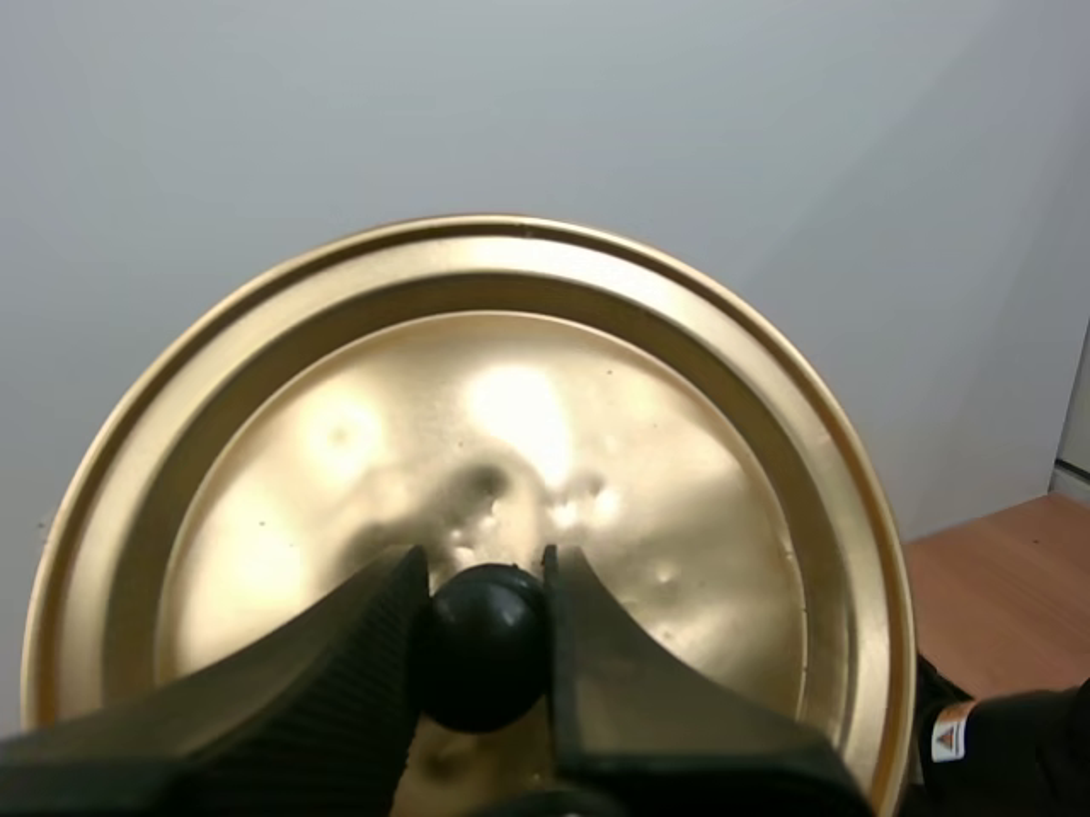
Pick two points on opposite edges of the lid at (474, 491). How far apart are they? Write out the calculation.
True span ≈ 17.0 cm
Edge pixels: (89, 452), (894, 535)
Apparent span = √((894 - 89)² + (535 - 452)²) = 809 px
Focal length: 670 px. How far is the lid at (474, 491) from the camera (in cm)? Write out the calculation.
Depth = focal length · true span / apparent span = 670 · 17.0 / 809 = 14.1 cm
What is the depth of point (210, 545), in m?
0.14
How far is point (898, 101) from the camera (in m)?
0.50
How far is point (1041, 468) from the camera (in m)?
0.74
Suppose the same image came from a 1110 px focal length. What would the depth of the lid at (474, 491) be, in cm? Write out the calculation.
Depth = focal length · true span / apparent span = 1110 · 17.0 / 809 = 23.3 cm
